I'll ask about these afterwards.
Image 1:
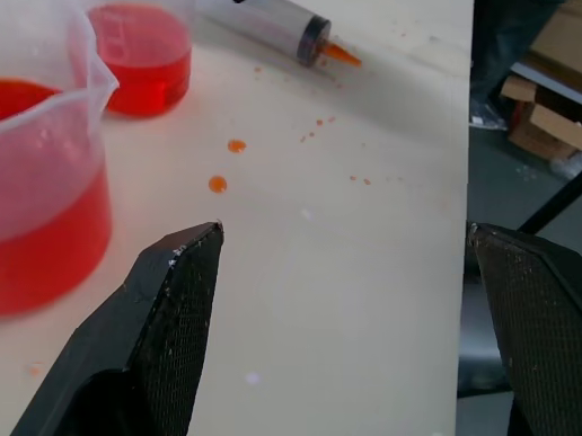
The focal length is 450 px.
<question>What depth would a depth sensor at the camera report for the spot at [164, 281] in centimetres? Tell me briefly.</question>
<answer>Roughly 7.0cm.</answer>
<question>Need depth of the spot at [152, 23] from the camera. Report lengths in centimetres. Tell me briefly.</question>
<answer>The camera is 24.0cm from the spot at [152, 23].</answer>
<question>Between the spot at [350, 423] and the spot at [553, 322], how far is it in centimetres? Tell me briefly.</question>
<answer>About 14.7cm, straight-line.</answer>
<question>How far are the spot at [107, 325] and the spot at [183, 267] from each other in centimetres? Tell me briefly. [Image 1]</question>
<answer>Around 1.6cm, point to point.</answer>
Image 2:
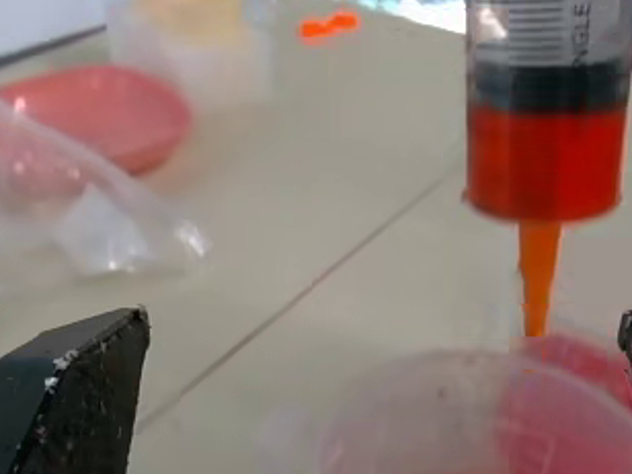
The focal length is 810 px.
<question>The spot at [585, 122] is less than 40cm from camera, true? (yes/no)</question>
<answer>yes</answer>
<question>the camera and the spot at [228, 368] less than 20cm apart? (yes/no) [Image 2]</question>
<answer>no</answer>
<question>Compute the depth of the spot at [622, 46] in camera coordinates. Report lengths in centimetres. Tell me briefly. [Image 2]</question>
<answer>The spot at [622, 46] sits about 19.1cm away.</answer>
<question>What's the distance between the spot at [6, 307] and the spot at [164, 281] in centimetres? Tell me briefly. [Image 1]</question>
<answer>Around 15.2cm.</answer>
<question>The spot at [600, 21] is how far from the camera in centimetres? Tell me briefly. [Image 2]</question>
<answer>Estimated at 18.6cm.</answer>
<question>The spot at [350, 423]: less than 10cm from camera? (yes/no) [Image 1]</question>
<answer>no</answer>
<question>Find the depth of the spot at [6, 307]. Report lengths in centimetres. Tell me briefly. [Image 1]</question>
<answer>18.4cm or so.</answer>
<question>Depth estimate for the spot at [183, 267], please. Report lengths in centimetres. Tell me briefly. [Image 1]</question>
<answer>I'd estimate 7.6cm.</answer>
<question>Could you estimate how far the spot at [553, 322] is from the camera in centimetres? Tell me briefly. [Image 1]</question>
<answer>It's 7.0cm away.</answer>
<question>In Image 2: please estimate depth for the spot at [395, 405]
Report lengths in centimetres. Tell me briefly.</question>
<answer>24.7cm or so.</answer>
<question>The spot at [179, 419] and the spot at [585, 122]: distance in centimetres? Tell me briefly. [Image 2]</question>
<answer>Close to 22.7cm.</answer>
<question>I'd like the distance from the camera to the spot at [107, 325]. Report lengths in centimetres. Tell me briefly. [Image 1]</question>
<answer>Depth: 6.4cm.</answer>
